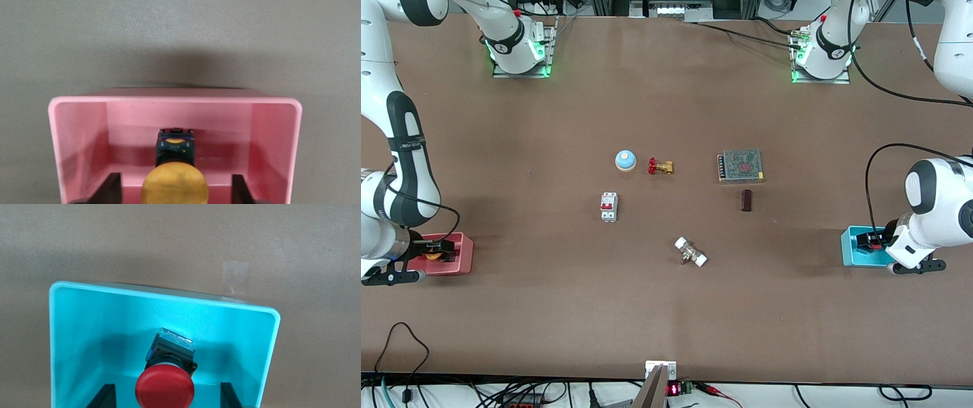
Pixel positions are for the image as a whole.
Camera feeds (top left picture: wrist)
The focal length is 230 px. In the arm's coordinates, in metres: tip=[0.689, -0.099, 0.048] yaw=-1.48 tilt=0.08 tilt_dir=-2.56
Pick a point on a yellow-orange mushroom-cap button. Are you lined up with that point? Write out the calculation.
Yellow-orange mushroom-cap button: at (175, 195)
Where the gripper would land: (178, 183)
Gap right in the picture ≈ -0.001 m
Gap up in the picture ≈ 0.012 m, after correcting for the viewing angle (in raw pixels, the point is below the landing spot)
Picture right, in the arm's axes = (cos(yaw), sin(yaw)) = (cos(-1.48), sin(-1.48)) = (0.091, -0.996)
Picture up, in the arm's axes = (-sin(yaw), cos(yaw)) = (0.996, 0.091)
Move = gap right × picture right + gap up × picture up = -0.001 × (0.091, -0.996) + 0.012 × (0.996, 0.091) = (0.012, 0.002) m
Target = tip + move = (0.689, -0.099) + (0.012, 0.002) = (0.701, -0.097) m
Length of the move = √(0.012² + 0.002²) = 0.012 m
Lined up (within 0.02 m)? 0.012 < 0.02, so yes
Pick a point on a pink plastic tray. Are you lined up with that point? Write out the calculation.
Pink plastic tray: at (274, 133)
Where the gripper would land: (178, 183)
Gap right in the picture ≈ 0.069 m
Gap up in the picture ≈ 0.033 m
Picture right, in the arm's axes = (cos(yaw), sin(yaw)) = (cos(-1.48), sin(-1.48)) = (0.091, -0.996)
Picture up, in the arm's axes = (-sin(yaw), cos(yaw)) = (0.996, 0.091)
Move = gap right × picture right + gap up × picture up = 0.069 × (0.091, -0.996) + 0.033 × (0.996, 0.091) = (0.039, -0.066) m
Target = tip + move = (0.689, -0.099) + (0.039, -0.066) = (0.728, -0.165) m
Length of the move = √(0.039² + (-0.066)²) = 0.077 m
Lined up (within 0.02 m)? 0.077 ≥ 0.02, so no
